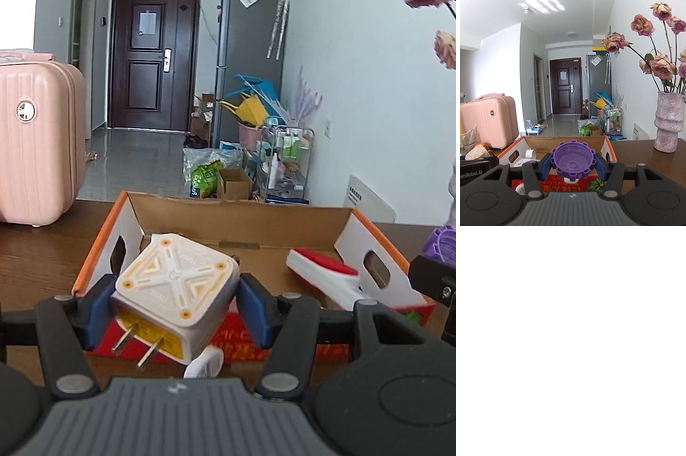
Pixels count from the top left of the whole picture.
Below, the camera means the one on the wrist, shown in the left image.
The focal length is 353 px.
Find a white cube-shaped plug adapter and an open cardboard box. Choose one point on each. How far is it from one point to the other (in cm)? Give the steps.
White cube-shaped plug adapter: pixel (176, 286), depth: about 13.3 cm
Open cardboard box: pixel (228, 218), depth: about 47.7 cm
Difference in the image plane: about 6.8 cm
Depth difference = 47.7 - 13.3 = 34.4 cm
Straight-line distance = sqrt(difference in the image plane^2 + depth difference^2) = sqrt(6.8^2 + 34.4^2) = 35.1 cm
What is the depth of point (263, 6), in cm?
261.5
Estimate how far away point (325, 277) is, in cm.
30.8
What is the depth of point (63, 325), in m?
0.084
